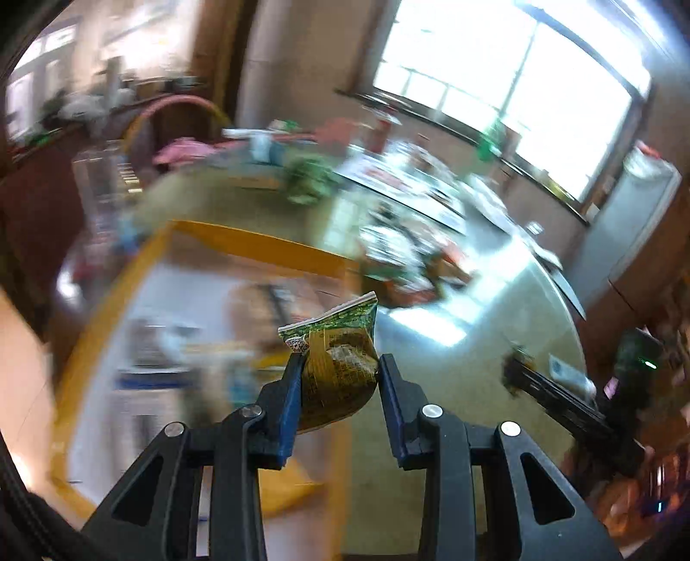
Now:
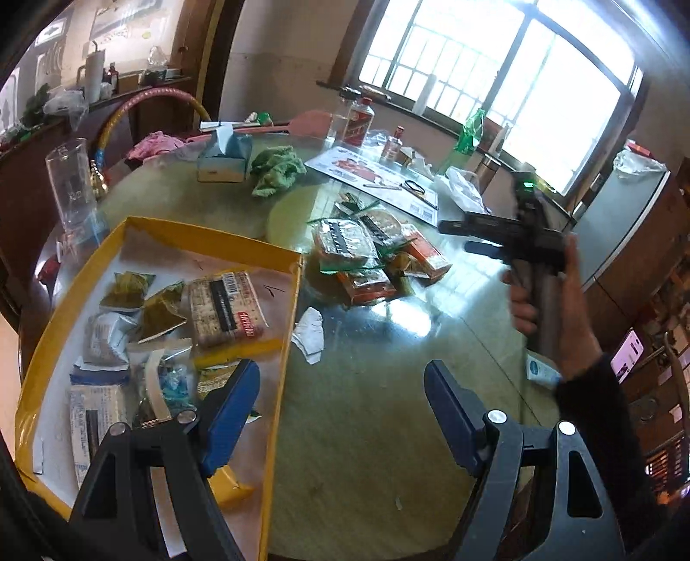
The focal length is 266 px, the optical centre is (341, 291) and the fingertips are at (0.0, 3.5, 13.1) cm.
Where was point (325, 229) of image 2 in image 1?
[368, 237]
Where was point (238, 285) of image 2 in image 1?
[290, 289]
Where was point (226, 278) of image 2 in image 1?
[277, 282]
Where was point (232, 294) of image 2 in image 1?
[284, 297]
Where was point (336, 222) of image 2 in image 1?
[377, 230]
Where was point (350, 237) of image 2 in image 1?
[393, 245]
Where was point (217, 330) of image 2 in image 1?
[273, 333]
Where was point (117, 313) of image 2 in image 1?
[165, 315]
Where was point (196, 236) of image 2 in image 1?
[244, 241]
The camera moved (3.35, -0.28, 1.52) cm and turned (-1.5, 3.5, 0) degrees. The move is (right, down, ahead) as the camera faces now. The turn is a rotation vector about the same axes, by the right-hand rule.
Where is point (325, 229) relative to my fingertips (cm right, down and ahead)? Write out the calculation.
In image 1: (368, 237)
Lens distortion: small
Corrected for the turn = (368, 237) rotated by (1.5, -3.5, 0) degrees = (352, 230)
Shift in x = 352 − 325 = 27 px
Pixels from centre = 352 − 341 = 11 px
Depth = (focal length × move right − pixels from centre × move ahead) / shift = (266 × 3.35 − 11 × 1.52) / 27 = (891.1 − 16.72) / 27 = 874.38 / 27 = 32.4 cm
Right of the camera ≈ -2.0 cm
Down from the camera ≈ -7.7 cm
From the fingertips = (right, down, depth) − fingertips = (-2.0, -7.7, 32.4) − (0.0, 3.5, 13.1) = (-2.0, -11.2, 19.3) cm
Is that point where the fingertips would close? no
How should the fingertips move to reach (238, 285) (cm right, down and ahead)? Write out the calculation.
In image 1: (290, 289)
Lens distortion: too large to triangulate
Depth ≈ 24.5 cm
Right of the camera ≈ -10.0 cm
Down from the camera ≈ -0.6 cm
From the fingertips = (right, down, depth) − fingertips = (-10.0, -0.6, 24.5) − (0.0, 3.5, 13.1) = (-10.0, -4.1, 11.4) cm
Is that point where the fingertips would close? no
